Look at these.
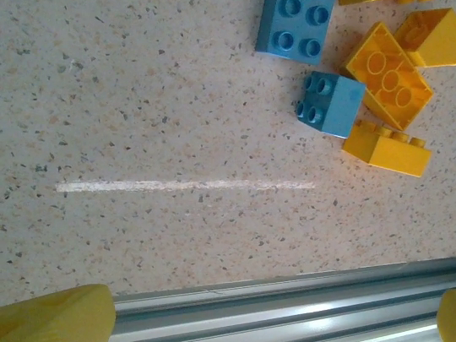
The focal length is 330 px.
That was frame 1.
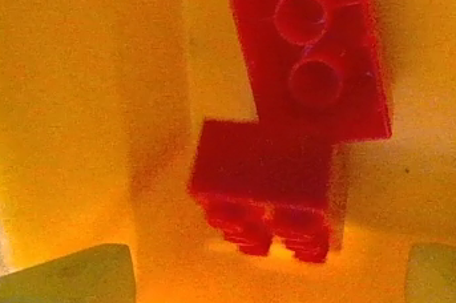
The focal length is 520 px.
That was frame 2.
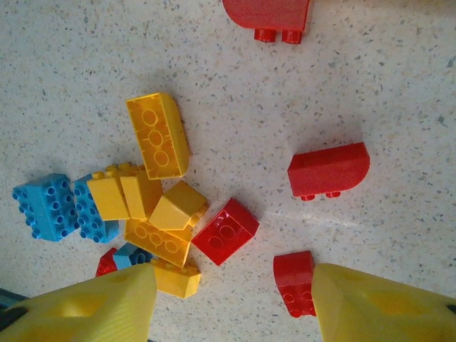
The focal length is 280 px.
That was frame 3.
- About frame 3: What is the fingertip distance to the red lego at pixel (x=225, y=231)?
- About 12.7 centimetres.
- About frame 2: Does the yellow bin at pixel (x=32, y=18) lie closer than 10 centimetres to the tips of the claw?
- Yes.
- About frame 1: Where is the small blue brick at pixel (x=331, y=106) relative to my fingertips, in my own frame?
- 3.0 centimetres right / 2.9 centimetres up / 11.2 centimetres forward.
